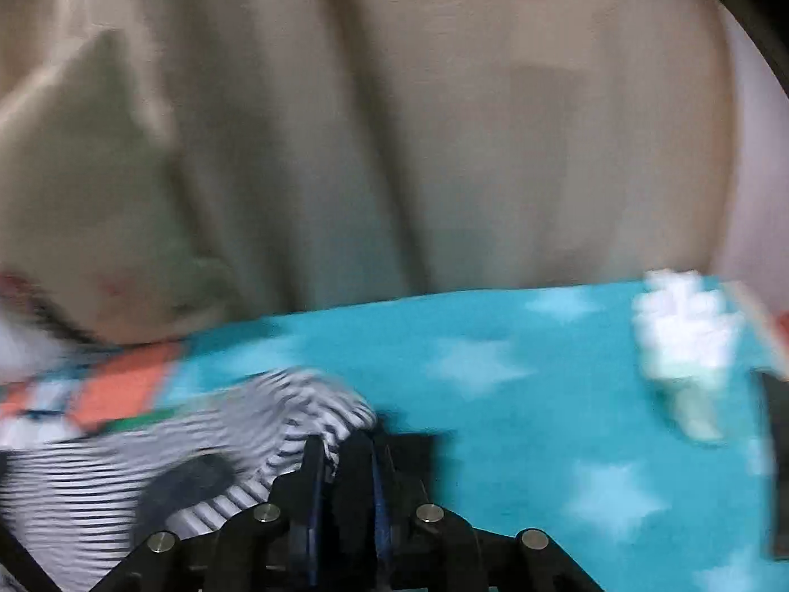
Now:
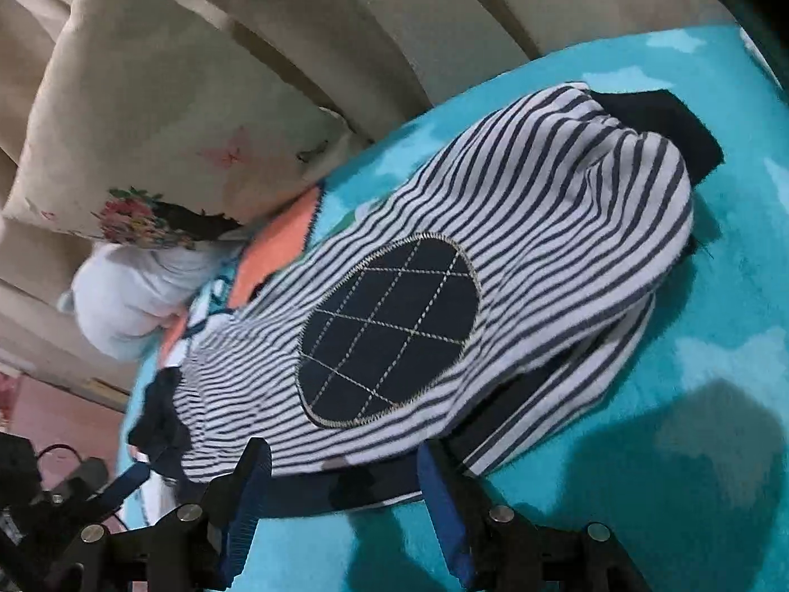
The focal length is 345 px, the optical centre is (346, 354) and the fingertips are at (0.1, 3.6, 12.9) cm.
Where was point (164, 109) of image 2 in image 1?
[78, 214]
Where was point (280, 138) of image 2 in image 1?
[161, 286]
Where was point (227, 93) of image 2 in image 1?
[134, 228]
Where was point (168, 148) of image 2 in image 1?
[68, 251]
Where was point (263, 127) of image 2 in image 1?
[149, 272]
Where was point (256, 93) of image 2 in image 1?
[156, 239]
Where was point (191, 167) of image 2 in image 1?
[80, 279]
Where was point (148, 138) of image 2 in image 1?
[54, 234]
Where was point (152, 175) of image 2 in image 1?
[47, 268]
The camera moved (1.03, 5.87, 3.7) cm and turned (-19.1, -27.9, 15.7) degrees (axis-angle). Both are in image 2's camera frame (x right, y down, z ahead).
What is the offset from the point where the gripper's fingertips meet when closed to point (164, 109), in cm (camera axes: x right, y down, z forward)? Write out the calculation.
Match in image 1: (78, 214)
Lens distortion: too large to triangulate
Depth ~ 17.7 cm
Right of the camera ~ -13.2 cm
Down from the camera ~ -17.8 cm
From the fingertips = (right, down, depth) - fingertips = (-13.2, -17.8, 17.7) - (0.1, 3.6, 12.9) = (-13.3, -21.4, 4.8) cm
Would the fingertips close on that exact spot? no
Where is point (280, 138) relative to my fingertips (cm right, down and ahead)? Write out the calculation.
Match in image 1: (161, 286)
Lens distortion: too large to triangulate
Depth ~ 24.4 cm
Right of the camera ~ -5.5 cm
Down from the camera ~ -18.1 cm
From the fingertips = (right, down, depth) - fingertips = (-5.5, -18.1, 24.4) - (0.1, 3.6, 12.9) = (-5.6, -21.7, 11.5) cm
Would the fingertips close on that exact spot? no
